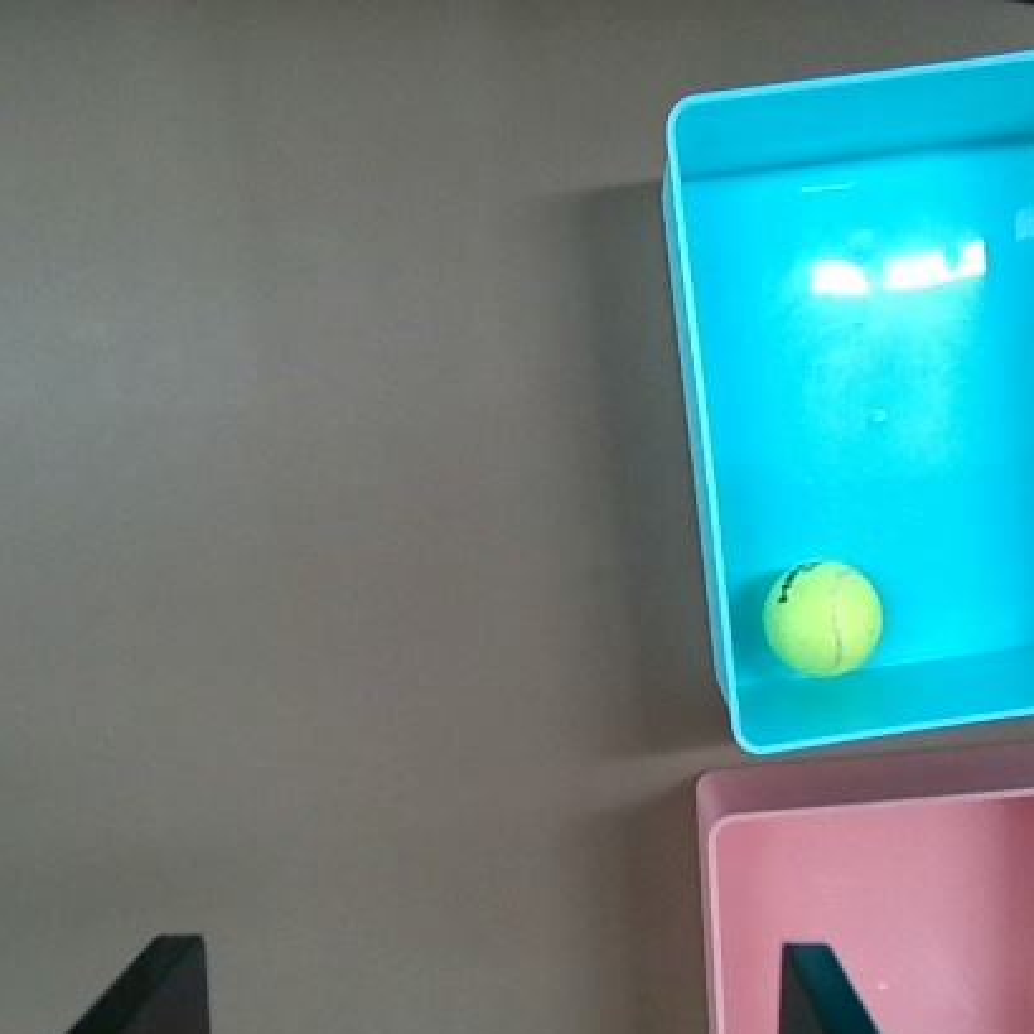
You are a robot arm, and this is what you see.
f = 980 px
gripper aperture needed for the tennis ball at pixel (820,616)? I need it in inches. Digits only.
2.5
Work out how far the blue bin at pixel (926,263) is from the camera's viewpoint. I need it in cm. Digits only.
56.6
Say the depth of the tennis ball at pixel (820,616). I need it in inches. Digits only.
20.9
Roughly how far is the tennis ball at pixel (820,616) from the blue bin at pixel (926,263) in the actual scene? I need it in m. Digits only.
0.220
